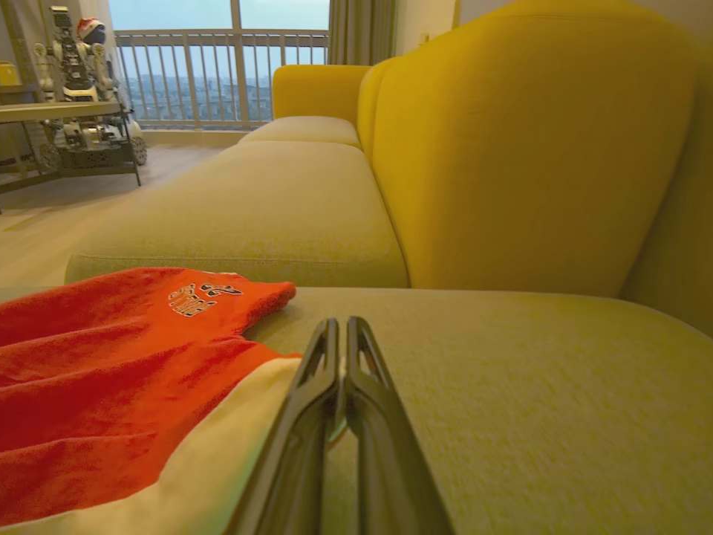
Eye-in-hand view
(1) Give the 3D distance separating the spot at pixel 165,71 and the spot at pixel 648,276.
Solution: 432.6cm
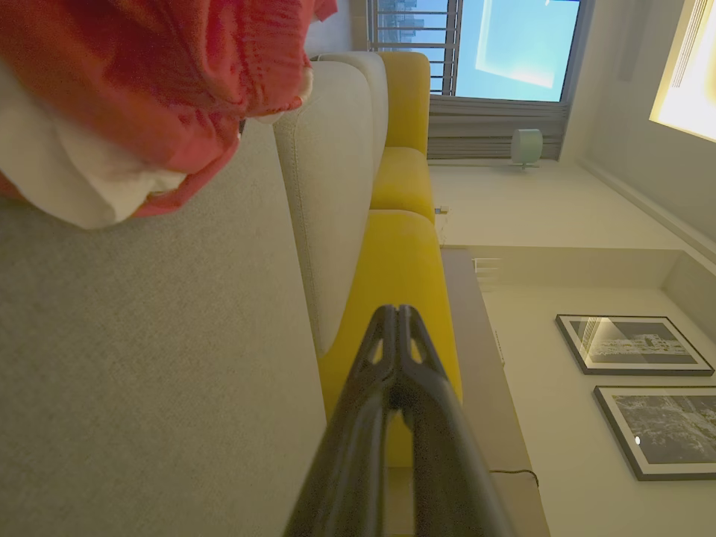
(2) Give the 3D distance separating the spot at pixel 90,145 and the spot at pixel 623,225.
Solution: 293.1cm
